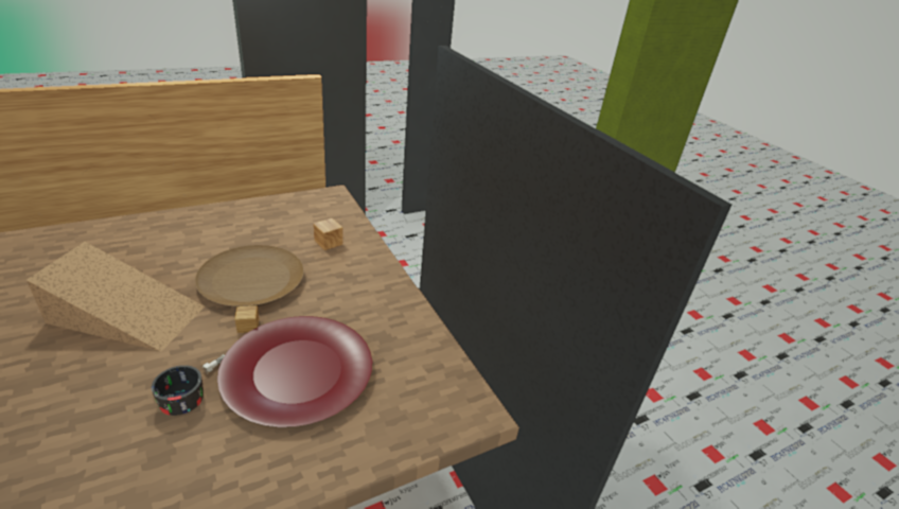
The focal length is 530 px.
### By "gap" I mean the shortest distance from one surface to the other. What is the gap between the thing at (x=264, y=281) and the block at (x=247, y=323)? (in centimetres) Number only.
1.8

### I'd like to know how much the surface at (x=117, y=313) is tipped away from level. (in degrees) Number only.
23

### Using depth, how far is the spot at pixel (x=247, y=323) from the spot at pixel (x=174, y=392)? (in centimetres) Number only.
14.7

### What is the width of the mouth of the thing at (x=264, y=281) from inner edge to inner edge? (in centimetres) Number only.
18.2

